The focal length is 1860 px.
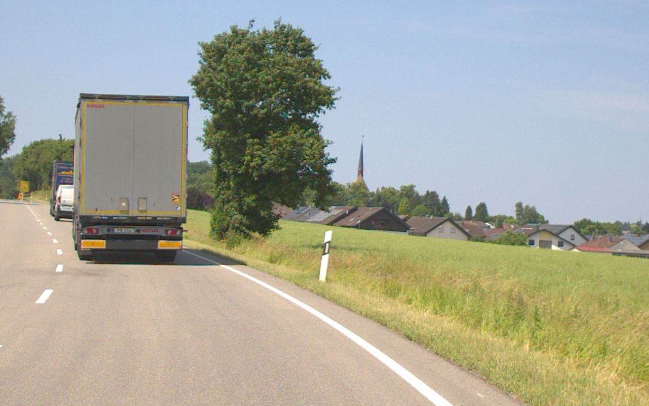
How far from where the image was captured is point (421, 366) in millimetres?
17362

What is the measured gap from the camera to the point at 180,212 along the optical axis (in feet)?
141

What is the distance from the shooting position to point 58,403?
46.1ft

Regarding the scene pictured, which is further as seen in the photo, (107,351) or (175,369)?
(107,351)

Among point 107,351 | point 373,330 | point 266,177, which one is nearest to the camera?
point 107,351

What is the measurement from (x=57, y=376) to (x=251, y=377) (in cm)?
167

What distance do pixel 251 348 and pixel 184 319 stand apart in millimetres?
4836

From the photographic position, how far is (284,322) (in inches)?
933

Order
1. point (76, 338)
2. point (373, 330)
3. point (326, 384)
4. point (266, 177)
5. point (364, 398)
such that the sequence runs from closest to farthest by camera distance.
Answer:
1. point (364, 398)
2. point (326, 384)
3. point (76, 338)
4. point (373, 330)
5. point (266, 177)

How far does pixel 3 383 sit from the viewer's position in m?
15.5

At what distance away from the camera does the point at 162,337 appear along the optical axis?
67.7 ft

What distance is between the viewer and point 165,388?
15118mm

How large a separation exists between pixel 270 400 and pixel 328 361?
359cm

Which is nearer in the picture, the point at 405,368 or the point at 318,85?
the point at 405,368

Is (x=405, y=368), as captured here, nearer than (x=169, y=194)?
Yes

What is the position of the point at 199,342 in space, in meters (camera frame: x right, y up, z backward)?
(-1.34, -1.48, -19.87)

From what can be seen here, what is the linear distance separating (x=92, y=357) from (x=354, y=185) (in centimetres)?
6172

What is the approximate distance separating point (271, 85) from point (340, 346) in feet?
190

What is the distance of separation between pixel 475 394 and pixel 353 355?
373 centimetres

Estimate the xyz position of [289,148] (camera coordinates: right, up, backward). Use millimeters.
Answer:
(-1442, 2251, -77142)

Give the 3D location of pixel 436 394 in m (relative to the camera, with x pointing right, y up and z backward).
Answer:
(0.90, -1.52, -14.93)

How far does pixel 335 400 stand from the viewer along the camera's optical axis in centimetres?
1440

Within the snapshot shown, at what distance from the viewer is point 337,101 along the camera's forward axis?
257 ft
